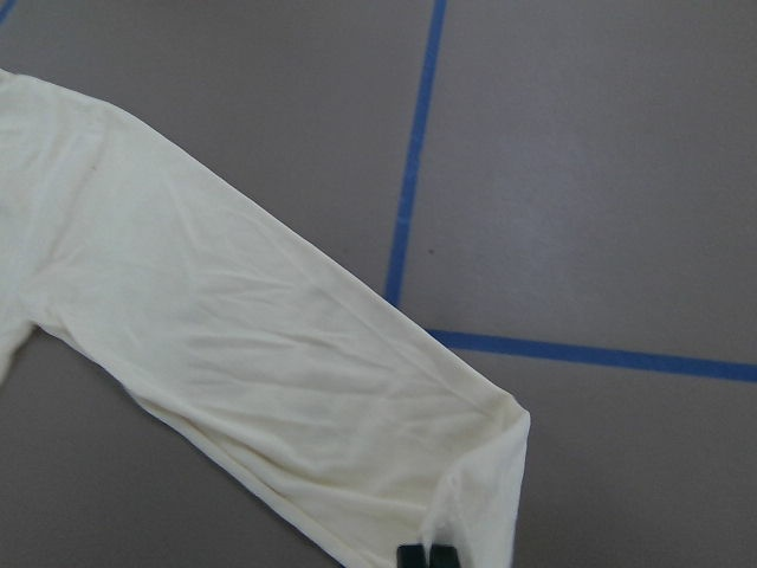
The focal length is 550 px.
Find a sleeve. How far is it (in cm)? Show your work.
Location: (234, 331)
Opposite edges: (174, 428), (312, 247)
Apparent span = sqrt((312 - 174)^2 + (428 - 247)^2) = 228 px
True span ≈ 13.6 cm
Depth = focal length * true span / apparent span = 550 * 13.6 / 228 = 32.8 cm
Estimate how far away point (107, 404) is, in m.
0.32
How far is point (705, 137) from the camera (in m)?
0.36
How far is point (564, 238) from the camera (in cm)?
33.9
